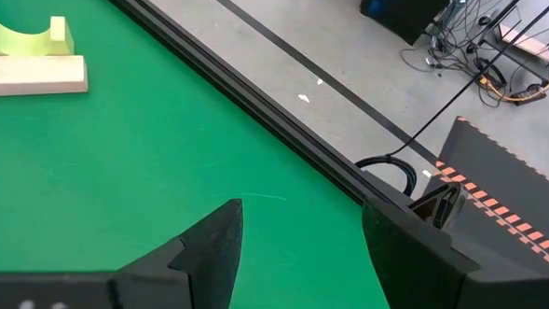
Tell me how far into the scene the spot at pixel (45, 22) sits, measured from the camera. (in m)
0.28
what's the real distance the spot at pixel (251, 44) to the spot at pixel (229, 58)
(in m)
0.18
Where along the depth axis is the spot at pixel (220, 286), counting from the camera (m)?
0.08
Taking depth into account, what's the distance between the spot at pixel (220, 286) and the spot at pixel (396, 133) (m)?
1.66
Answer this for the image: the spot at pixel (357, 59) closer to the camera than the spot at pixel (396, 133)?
No
